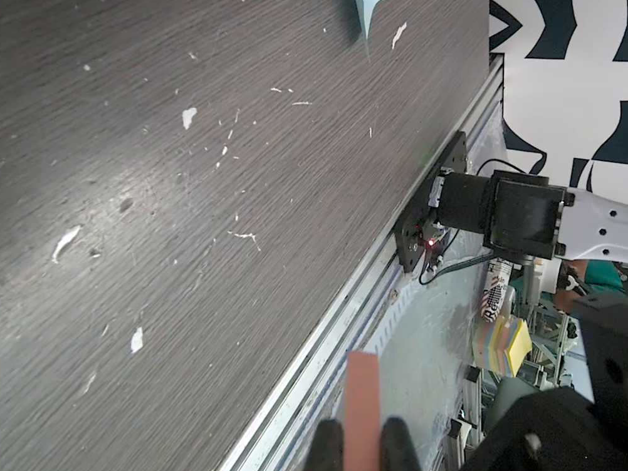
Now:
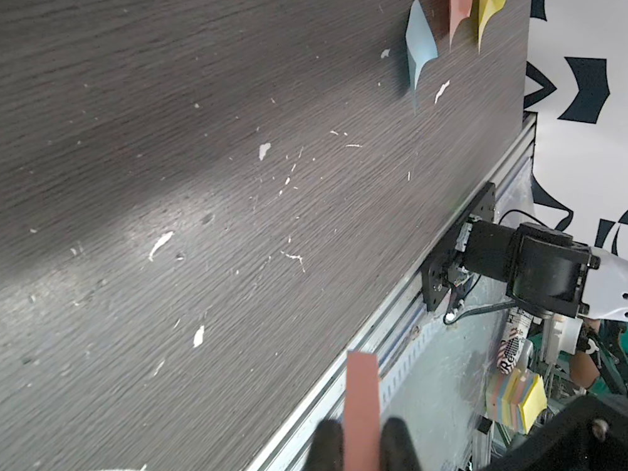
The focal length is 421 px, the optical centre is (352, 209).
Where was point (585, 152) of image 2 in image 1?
[555, 90]
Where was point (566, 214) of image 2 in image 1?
[540, 157]
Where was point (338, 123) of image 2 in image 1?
[279, 78]
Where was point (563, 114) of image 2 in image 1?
[530, 53]
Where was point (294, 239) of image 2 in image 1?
[242, 216]
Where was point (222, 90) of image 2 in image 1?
[121, 46]
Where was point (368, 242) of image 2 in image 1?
[332, 209]
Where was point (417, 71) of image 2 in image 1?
[367, 13]
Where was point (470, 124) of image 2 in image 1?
[433, 70]
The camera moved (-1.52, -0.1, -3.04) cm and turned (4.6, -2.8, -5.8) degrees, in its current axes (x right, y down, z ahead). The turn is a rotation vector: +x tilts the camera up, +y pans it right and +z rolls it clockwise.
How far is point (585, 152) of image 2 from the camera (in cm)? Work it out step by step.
Match in image 1: (555, 90)
Lens distortion: small, but non-square pixels can throw off triangulation
Estimated depth ≈ 71.6 cm
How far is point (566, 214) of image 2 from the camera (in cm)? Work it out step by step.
Match in image 1: (540, 157)
Lens distortion: small
Without the rotation = (540, 157) rotated by (-4.6, 2.8, 5.8) degrees = (567, 211)
Parallax in y = 211 - 214 = -3 px, too small to triangulate
Estimated depth ≈ 78.2 cm
